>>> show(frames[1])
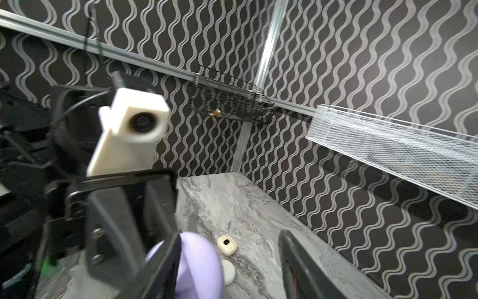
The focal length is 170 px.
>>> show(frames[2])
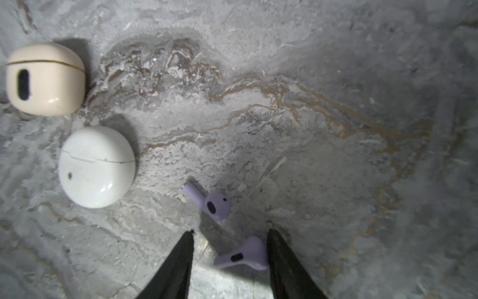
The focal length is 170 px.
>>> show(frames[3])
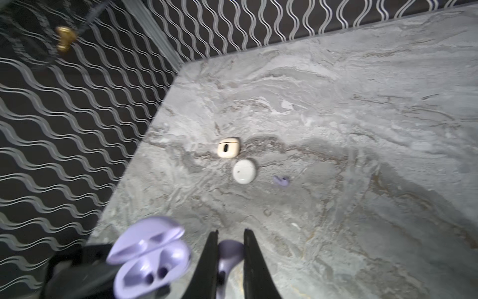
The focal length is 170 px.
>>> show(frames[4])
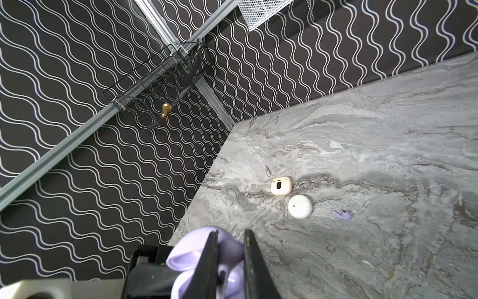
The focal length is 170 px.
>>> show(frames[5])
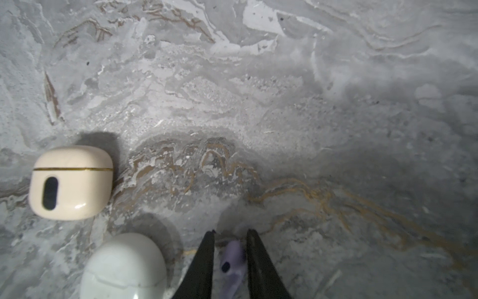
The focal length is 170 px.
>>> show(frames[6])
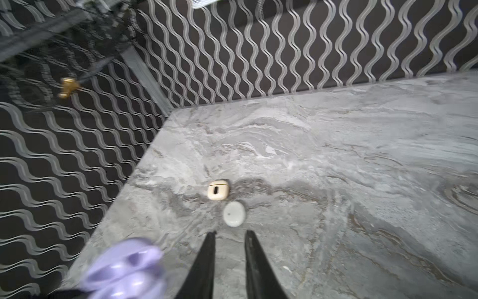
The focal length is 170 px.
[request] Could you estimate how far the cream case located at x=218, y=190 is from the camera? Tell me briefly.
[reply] 0.396 meters or so.
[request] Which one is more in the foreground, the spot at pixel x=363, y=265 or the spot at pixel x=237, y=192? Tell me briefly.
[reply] Going with the spot at pixel x=363, y=265.
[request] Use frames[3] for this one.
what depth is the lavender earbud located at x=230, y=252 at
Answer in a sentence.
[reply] The camera is 0.081 meters from the lavender earbud located at x=230, y=252.
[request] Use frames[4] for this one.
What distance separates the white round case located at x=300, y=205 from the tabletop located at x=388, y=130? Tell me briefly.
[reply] I get 0.253 meters.
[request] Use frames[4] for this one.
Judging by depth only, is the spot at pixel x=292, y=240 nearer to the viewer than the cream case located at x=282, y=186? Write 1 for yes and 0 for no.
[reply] 1
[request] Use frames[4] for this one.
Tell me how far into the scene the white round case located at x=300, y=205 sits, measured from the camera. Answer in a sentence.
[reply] The white round case located at x=300, y=205 sits about 0.349 meters away.
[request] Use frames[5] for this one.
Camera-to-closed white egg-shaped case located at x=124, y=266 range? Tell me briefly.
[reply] I'd estimate 0.090 meters.
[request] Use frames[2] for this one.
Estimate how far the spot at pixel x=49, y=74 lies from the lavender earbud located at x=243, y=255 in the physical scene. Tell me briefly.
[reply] ~0.161 meters
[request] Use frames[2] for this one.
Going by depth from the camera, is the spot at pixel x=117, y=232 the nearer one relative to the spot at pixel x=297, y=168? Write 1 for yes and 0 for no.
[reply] 0
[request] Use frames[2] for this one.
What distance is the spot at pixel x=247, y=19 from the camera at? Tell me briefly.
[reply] The depth is 0.101 meters.
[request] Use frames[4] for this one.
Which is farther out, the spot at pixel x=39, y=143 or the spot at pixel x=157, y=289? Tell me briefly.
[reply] The spot at pixel x=39, y=143 sits farther back.
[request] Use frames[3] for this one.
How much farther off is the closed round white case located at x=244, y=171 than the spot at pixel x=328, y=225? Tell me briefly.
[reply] Depth difference is 0.080 meters.
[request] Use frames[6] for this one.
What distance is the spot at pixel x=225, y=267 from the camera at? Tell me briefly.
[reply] It's 0.314 meters away.
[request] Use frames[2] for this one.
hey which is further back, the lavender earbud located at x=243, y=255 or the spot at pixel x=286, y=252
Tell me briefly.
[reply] The lavender earbud located at x=243, y=255.
